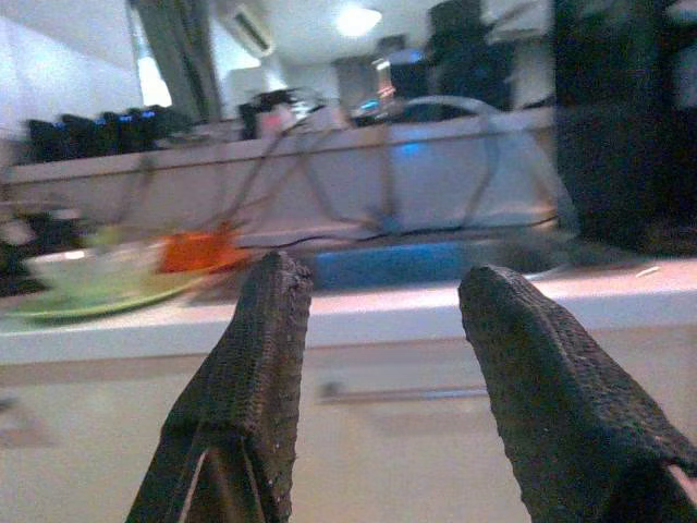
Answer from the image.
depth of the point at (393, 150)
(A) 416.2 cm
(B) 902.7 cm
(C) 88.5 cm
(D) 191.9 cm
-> (C) 88.5 cm
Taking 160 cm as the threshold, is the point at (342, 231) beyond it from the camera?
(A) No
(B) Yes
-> (A) No
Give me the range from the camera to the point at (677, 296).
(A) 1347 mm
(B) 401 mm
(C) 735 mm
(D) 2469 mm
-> (B) 401 mm
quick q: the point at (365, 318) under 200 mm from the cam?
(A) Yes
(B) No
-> (B) No
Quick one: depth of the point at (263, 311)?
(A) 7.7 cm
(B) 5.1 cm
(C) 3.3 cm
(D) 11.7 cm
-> (A) 7.7 cm
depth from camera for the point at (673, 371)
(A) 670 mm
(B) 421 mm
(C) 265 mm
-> (B) 421 mm
